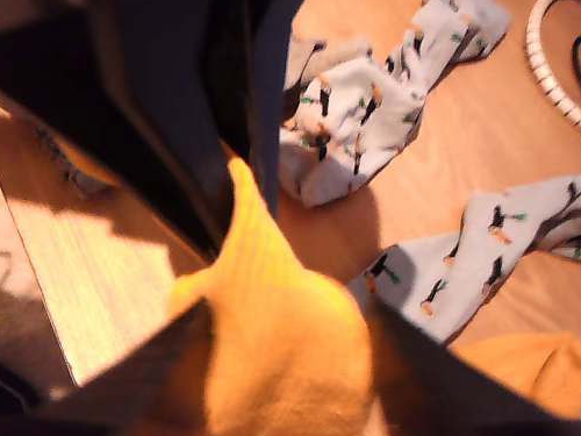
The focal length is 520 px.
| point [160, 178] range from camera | 4.7 inches. |
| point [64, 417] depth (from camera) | 3.1 inches. |
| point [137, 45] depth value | 3.2 inches. |
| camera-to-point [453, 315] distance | 11.9 inches. |
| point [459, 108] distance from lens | 16.6 inches. |
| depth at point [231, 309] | 4.7 inches. |
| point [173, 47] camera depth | 3.6 inches. |
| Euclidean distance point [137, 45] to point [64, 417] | 2.3 inches. |
